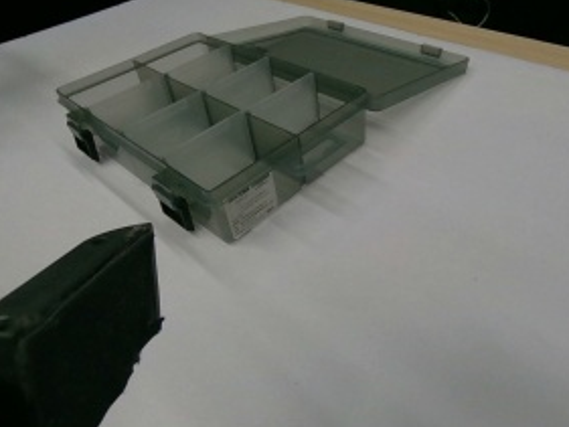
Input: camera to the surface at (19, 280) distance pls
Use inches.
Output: 10.4 inches
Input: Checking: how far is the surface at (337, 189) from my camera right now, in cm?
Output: 27.9 centimeters
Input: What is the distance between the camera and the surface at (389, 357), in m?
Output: 0.192 meters
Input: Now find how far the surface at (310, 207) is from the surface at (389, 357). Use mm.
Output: 108 millimeters
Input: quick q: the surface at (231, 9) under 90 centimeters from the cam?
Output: yes
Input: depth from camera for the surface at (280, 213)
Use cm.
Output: 27.1 centimeters
